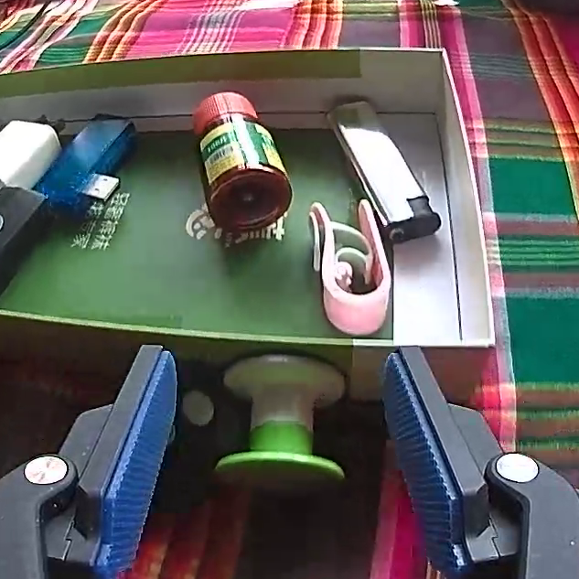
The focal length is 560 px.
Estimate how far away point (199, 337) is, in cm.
14.7
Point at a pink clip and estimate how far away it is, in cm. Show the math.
Location: (361, 263)
Opposite edges: (319, 274), (386, 257)
Size in pixels = √((386 − 319)² + (274 − 257)²) = 69 px
Actual size ≈ 2.3 cm
Distance = focal length × actual size / size in pixels = 560 × 2.3 / 69 = 18.7 cm
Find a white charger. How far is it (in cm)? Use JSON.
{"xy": [21, 153], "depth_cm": 23.9}
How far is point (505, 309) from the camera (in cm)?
18.2
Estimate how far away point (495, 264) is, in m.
0.196
